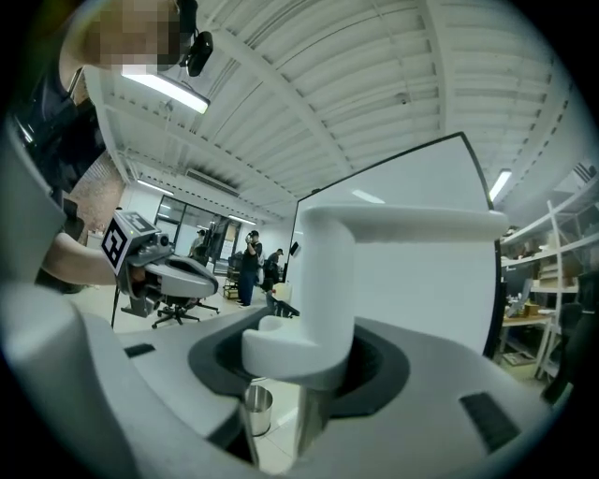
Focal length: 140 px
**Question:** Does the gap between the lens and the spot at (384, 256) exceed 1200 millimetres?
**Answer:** no

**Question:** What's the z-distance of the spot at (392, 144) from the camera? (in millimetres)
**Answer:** 1551 millimetres

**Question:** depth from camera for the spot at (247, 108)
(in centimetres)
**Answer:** 137.1 centimetres

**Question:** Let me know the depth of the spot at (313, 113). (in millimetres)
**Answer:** 1367 millimetres

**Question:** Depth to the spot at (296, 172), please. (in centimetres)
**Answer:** 266.9 centimetres

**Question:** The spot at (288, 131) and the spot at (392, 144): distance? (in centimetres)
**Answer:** 147.9 centimetres

